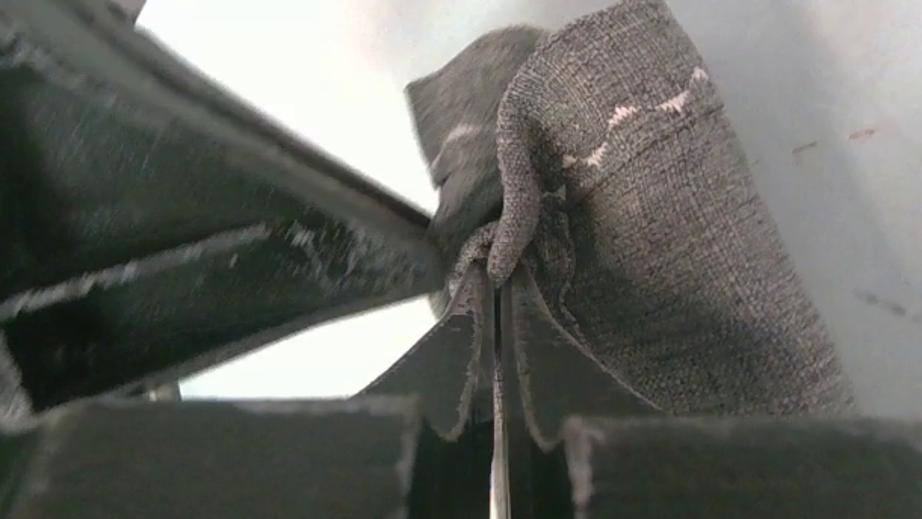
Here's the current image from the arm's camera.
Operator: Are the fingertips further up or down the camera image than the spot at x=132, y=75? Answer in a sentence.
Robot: The fingertips are further down in the camera image.
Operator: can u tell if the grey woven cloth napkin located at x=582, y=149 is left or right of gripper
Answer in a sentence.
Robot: Aligning the TCP with the grey woven cloth napkin located at x=582, y=149 requires a shift to the right.
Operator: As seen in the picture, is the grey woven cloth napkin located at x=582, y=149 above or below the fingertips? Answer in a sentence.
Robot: In the picture, the grey woven cloth napkin located at x=582, y=149 is above the fingertips.
